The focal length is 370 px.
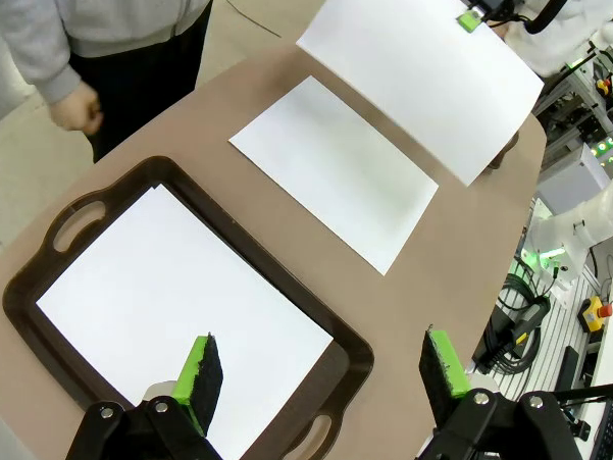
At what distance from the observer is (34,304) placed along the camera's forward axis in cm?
34.3

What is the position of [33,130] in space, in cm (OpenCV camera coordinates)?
(-124.9, -45.3, 130.8)

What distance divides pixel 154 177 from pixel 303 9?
6.834ft

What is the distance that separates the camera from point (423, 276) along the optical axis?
53.6cm

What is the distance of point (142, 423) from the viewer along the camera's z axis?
87 mm

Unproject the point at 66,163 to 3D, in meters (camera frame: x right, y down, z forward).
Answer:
(-1.021, -0.280, 1.321)

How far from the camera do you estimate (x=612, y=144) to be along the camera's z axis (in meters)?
1.73

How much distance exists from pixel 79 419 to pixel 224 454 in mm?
175

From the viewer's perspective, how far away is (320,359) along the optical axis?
43.8 centimetres

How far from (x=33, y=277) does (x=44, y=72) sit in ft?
0.95

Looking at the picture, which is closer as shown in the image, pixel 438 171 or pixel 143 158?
pixel 143 158

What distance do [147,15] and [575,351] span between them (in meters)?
1.22

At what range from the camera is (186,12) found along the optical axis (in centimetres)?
51.9

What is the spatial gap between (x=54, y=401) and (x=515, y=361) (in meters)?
0.86

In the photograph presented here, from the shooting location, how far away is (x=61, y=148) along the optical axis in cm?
133.1

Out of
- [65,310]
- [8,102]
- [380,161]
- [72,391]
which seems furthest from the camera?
[8,102]

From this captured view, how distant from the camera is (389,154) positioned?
59.8 cm

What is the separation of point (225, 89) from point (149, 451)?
538mm

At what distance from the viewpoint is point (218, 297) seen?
1.391ft

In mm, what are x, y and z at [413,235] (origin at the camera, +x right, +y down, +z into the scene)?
(166, 8, 556)

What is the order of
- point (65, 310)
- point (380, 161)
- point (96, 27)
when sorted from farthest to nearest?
point (380, 161), point (96, 27), point (65, 310)

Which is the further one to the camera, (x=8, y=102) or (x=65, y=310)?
(x=8, y=102)

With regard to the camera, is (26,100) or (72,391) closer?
(72,391)
